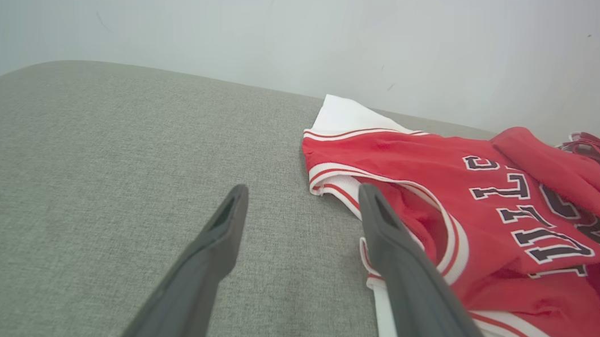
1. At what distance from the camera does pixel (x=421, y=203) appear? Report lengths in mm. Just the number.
190
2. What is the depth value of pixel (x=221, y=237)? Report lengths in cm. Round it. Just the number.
8
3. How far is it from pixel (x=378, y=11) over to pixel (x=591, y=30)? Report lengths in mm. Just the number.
474
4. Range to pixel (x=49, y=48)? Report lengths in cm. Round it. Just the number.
53
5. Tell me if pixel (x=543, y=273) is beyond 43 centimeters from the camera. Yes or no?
no
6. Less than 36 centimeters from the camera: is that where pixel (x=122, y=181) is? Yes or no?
yes
